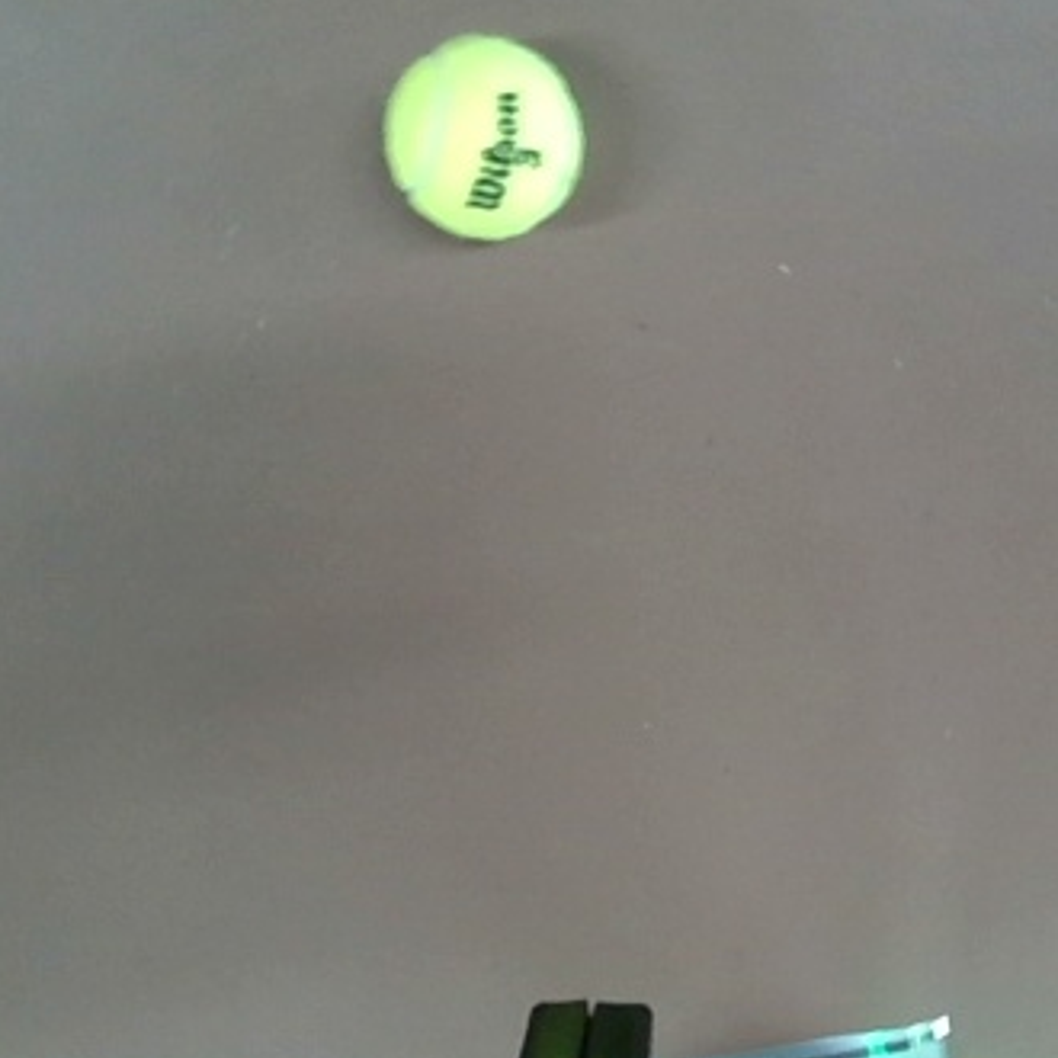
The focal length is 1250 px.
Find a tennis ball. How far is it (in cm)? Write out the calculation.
Location: (479, 120)
Edge pixels: (484, 36), (484, 238)
Apparent span = 238 − 36 = 202 px
Physical span ≈ 6.6 cm
Distance = focal length × physical span / apparent span = 1250 × 6.6 / 202 = 40.8 cm
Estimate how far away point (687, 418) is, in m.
0.526
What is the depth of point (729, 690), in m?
0.583
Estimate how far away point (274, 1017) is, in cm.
65.6
